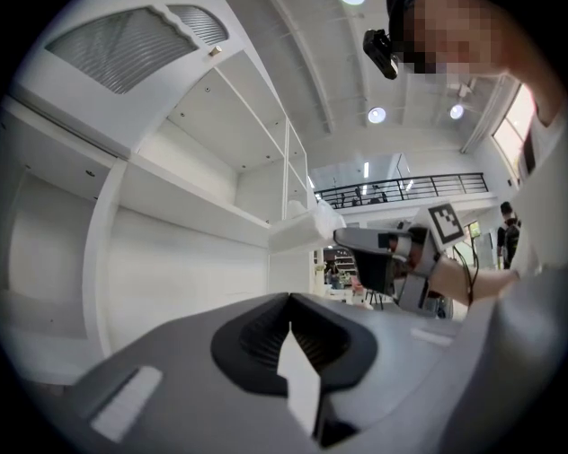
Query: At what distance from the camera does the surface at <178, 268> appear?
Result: About 32.9 centimeters.
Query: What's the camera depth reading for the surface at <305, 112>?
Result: About 359.1 centimeters.
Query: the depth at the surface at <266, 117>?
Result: About 60.0 centimeters.
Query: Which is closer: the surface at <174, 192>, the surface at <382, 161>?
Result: The surface at <174, 192>.
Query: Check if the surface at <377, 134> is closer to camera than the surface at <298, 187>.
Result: No.
